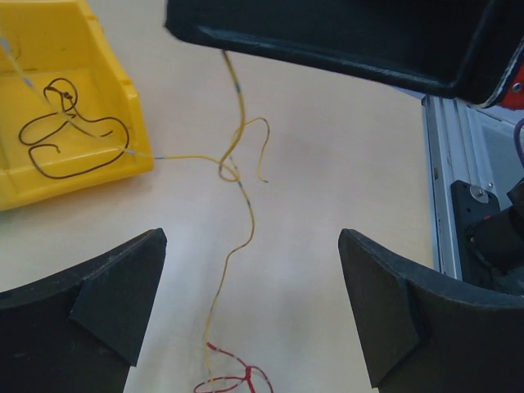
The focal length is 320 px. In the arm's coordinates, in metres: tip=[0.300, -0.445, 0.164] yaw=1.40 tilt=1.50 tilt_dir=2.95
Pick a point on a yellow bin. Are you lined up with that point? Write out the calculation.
Yellow bin: at (97, 104)
Going straight down, the gripper lands at: (211, 317)
Error right in the image ≈ -0.142 m
Error up in the image ≈ 0.200 m
Image right, in the arm's axes = (cos(yaw), sin(yaw)) = (cos(1.40), sin(1.40)) = (0.170, 0.985)
Image up, in the arm's axes = (-sin(yaw), cos(yaw)) = (-0.985, 0.170)
Move = error right * image right + error up * image up = -0.142 * (0.170, 0.985) + 0.200 * (-0.985, 0.170) = (-0.221, -0.106) m
Target = tip + move = (0.300, -0.445) + (-0.221, -0.106) = (0.079, -0.551) m
Distance to move = sqrt((-0.221)^2 + (-0.106)^2) = 0.245 m
Lined up (within 0.02 m)? 0.245 >= 0.02, so no
